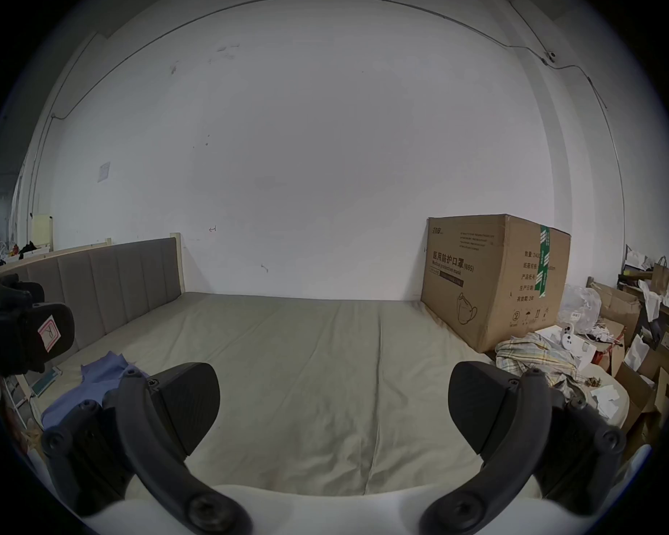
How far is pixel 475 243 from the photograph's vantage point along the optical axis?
67.2cm

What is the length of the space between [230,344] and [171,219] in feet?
3.212

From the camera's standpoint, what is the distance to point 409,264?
1.138 metres

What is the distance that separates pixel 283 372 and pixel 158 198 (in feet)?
4.426

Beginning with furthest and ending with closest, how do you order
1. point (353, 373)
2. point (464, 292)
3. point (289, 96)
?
point (289, 96) → point (464, 292) → point (353, 373)

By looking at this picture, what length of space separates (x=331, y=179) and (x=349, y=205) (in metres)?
0.175

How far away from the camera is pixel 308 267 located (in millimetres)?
1121

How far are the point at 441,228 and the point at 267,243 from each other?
0.924 meters

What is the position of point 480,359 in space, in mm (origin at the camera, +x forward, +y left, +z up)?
(541, -494, -310)

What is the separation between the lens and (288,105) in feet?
3.069

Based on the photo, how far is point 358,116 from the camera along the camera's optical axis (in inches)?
37.81

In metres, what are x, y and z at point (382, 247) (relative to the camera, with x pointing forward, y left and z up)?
(1.116, -0.264, 0.108)

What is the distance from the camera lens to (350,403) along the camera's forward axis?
16.11 inches

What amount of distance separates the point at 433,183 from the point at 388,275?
0.602 meters

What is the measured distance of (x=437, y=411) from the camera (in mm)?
362

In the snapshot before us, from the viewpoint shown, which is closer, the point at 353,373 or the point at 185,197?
the point at 353,373

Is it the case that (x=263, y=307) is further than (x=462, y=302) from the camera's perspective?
Yes

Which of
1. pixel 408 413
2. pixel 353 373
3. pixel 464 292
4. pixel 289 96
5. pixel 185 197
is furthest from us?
pixel 185 197

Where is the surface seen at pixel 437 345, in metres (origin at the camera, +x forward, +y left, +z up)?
(0.656, -0.374, -0.283)

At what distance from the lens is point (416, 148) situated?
100.1cm

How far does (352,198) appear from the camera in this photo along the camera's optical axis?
1.061m

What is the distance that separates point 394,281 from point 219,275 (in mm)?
1030
